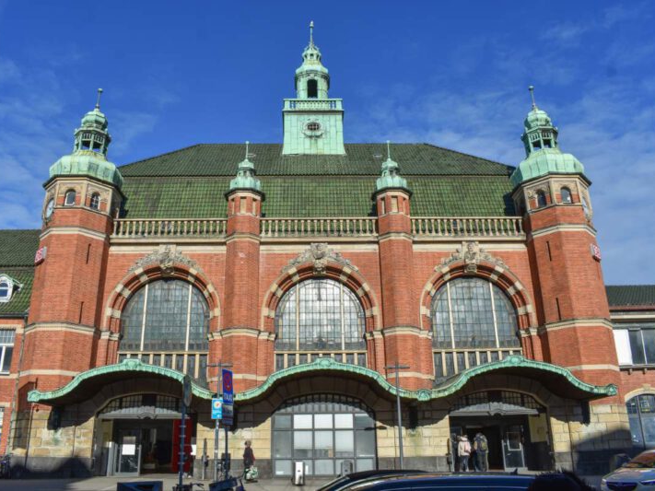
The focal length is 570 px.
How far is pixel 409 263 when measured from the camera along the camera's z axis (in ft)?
88.6

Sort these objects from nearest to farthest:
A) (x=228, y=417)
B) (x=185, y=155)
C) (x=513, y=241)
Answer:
(x=228, y=417), (x=513, y=241), (x=185, y=155)

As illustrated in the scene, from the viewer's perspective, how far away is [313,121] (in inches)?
1593

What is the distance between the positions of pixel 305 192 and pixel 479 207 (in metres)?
9.34

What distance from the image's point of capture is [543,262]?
27182mm

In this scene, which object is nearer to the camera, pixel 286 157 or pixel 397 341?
pixel 397 341

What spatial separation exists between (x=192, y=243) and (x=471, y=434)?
641 inches

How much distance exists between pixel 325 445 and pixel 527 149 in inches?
720

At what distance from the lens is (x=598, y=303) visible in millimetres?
25868

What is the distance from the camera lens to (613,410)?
24.5m

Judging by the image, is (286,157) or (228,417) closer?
(228,417)

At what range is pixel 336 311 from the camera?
27.4 meters

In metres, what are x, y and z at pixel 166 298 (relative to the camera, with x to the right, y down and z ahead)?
(-7.74, 2.56, 27.36)

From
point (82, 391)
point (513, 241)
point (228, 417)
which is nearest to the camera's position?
point (228, 417)

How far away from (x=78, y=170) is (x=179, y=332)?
9236 mm

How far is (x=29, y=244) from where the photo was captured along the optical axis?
33749 mm

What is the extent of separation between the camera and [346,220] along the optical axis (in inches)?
1114

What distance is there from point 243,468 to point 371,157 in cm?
2083

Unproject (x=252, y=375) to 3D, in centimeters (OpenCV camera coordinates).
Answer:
(-326, 568, 2501)

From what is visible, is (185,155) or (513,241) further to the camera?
(185,155)

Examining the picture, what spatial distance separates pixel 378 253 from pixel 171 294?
33.2ft

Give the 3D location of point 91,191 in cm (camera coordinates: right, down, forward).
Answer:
(-1140, -263, 2747)

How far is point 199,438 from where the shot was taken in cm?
2410
